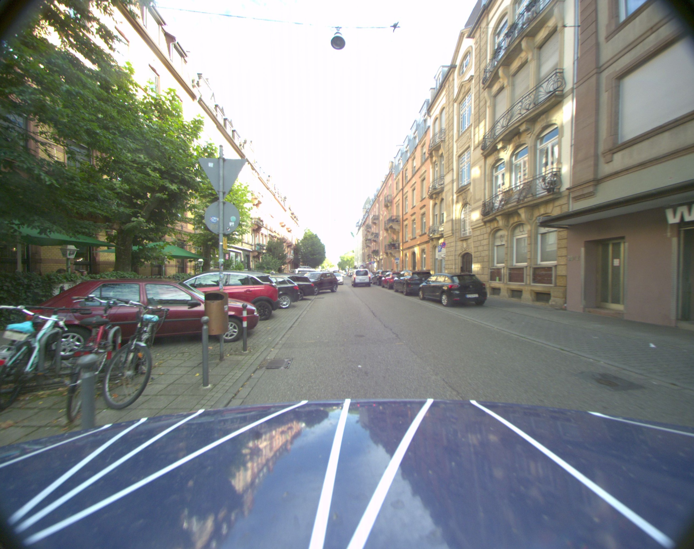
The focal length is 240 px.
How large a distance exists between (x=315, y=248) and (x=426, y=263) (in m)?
43.3

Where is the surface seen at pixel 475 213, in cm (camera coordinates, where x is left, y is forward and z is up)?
(-740, 1417, 369)

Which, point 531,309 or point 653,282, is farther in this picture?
point 531,309

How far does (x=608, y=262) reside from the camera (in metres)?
7.77

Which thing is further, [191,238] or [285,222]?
[285,222]

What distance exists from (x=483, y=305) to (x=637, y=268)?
4.48 meters

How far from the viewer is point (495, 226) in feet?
41.3

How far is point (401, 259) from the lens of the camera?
1204 inches

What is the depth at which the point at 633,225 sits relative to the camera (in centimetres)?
667

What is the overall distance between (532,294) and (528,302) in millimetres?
425

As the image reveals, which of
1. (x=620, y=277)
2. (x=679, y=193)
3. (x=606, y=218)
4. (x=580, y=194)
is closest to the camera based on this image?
(x=679, y=193)

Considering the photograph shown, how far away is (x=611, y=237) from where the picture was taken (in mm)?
7211

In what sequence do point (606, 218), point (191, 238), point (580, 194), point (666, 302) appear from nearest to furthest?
point (666, 302), point (606, 218), point (580, 194), point (191, 238)

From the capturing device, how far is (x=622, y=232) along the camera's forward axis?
6.95 metres

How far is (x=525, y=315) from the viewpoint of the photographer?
8615mm

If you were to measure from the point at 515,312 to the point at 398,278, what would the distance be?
334 inches

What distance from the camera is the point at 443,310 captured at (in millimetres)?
10186

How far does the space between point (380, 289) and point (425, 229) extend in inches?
298

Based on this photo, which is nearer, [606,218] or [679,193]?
[679,193]

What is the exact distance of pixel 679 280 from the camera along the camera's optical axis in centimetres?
574

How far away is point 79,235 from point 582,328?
12386 millimetres

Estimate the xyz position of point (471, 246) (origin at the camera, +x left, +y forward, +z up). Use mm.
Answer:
(-7665, 15133, 1927)

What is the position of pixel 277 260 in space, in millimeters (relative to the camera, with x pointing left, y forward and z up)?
(10127, 34648, 2342)
